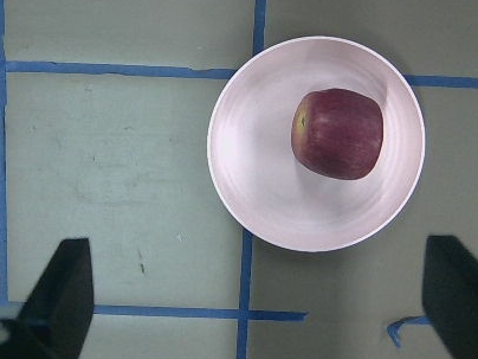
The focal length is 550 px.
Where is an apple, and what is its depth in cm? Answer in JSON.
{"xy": [337, 127], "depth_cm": 44.0}
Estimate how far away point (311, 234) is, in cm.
52.1
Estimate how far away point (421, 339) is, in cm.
55.5
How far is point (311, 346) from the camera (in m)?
0.556
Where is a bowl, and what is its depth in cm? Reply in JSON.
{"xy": [295, 207], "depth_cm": 52.6}
